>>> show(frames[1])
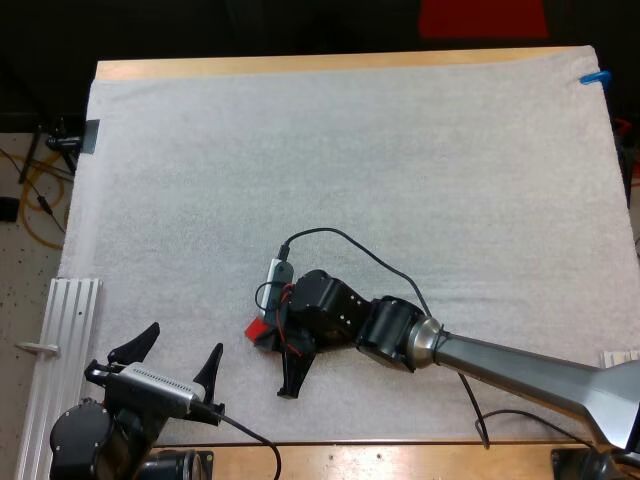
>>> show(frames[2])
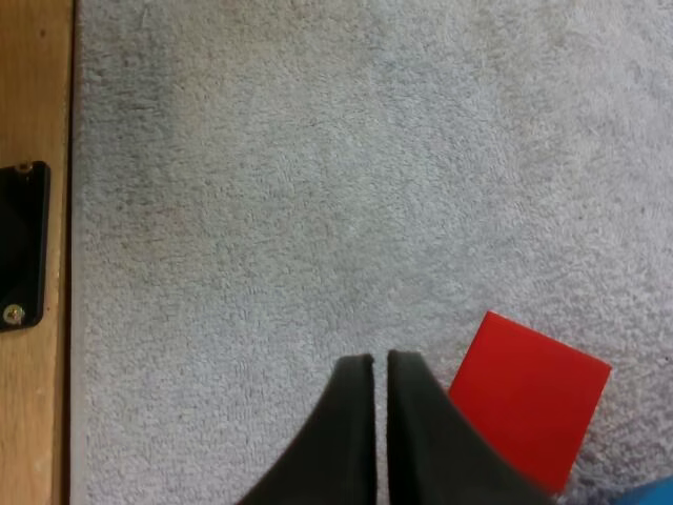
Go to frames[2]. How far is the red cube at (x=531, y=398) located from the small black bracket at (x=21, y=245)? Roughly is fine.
0.21 m.
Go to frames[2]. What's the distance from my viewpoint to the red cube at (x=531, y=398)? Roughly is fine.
0.17 m.
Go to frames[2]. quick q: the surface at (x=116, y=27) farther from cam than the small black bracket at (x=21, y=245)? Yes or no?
Yes.
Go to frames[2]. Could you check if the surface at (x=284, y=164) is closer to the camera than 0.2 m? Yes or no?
No.
